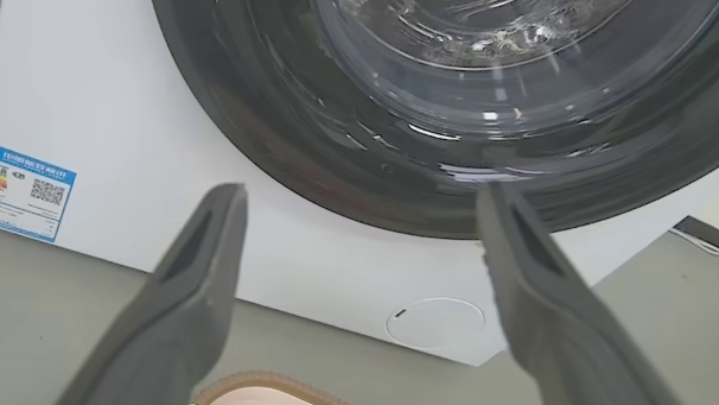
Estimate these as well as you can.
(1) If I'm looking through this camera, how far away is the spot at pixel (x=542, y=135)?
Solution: Its depth is about 505 mm.
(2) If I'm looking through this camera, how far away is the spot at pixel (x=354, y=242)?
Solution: Its depth is about 577 mm.
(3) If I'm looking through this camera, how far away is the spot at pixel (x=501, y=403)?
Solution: Its depth is about 782 mm.
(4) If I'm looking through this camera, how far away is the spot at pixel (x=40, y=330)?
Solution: Its depth is about 550 mm.
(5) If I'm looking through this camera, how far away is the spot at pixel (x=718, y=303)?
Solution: Its depth is about 1279 mm.
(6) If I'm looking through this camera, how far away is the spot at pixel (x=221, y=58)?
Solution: Its depth is about 403 mm.
